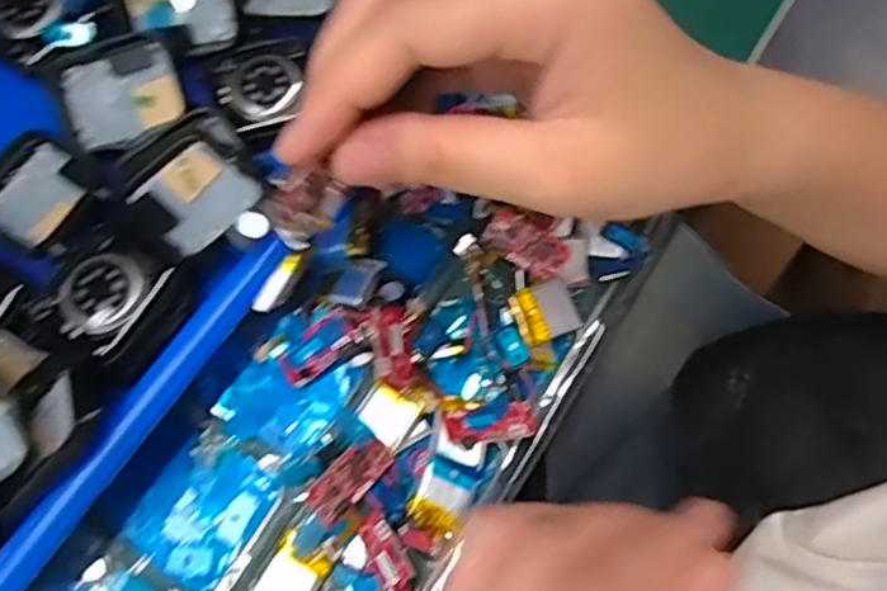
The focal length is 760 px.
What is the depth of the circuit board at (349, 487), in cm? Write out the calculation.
Edges: (381, 442), (316, 516)
Actual span ≈ 3.1 cm
Span in the image = sqrt((381 - 316)^2 + (516 - 442)^2) = 98 px
Distance from the camera = focal length * actual span / span in the image = 760 * 3.1 / 98 = 24.0 cm
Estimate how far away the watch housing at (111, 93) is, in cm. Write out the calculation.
Edges: (63, 115), (179, 76)
Actual span ≈ 4.2 cm
Span in the image = sqrt((179 - 63)^2 + (115 - 76)^2) = 122 px
Distance from the camera = focal length * actual span / span in the image = 760 * 4.2 / 122 = 26.2 cm
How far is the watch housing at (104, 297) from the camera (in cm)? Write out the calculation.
Edges: (189, 269), (102, 376)
Actual span ≈ 4.3 cm
Span in the image = sqrt((189 - 102)^2 + (376 - 269)^2) = 138 px
Distance from the camera = focal length * actual span / span in the image = 760 * 4.3 / 138 = 23.7 cm
